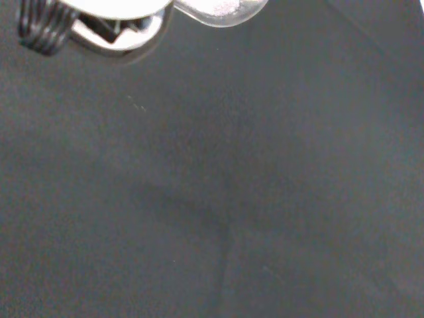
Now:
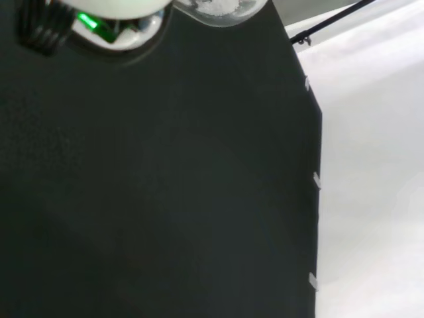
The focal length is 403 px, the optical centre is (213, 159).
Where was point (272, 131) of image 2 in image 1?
[364, 35]
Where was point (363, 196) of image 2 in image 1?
out of view
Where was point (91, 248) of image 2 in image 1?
[200, 203]
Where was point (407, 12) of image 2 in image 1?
out of view
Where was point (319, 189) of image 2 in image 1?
out of view
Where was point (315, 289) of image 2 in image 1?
out of view
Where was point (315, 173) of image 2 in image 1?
out of view
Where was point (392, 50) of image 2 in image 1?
out of view
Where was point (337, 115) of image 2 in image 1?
out of view
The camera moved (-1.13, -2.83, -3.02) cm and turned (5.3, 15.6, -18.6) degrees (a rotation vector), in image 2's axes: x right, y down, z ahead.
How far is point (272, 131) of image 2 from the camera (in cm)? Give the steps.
In image 1: (364, 35)
Lens distortion: small
Without the rotation = (364, 35) rotated by (-5.3, -15.6, 18.6) degrees = (270, 114)
Disparity in y = 114 − 131 = -17 px
Pixels from centre = 114 − 159 = -45 px
Depth = (focal length × move down − pixels from centre × move ahead) / disparity = (403 × (-2.83) − (-45) × (-3.02)) / (-17) = (-1140.49 − 135.9) / (-17) = -1276.39 / (-17) = 75.1 cm
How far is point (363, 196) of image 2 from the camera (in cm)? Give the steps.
In image 1: out of view, so can't triangulate
Estimated depth ≈ 87.2 cm
